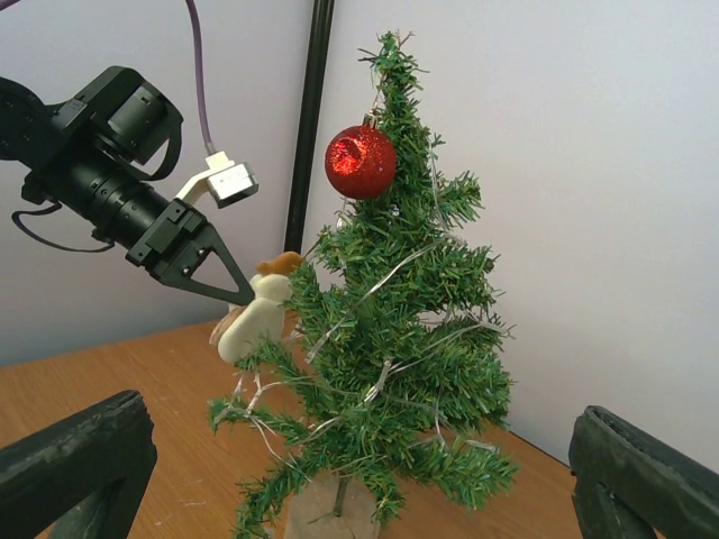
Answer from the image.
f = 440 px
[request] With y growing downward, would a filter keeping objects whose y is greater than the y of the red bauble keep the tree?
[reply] yes
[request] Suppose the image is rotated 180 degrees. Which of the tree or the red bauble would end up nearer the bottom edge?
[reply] the red bauble
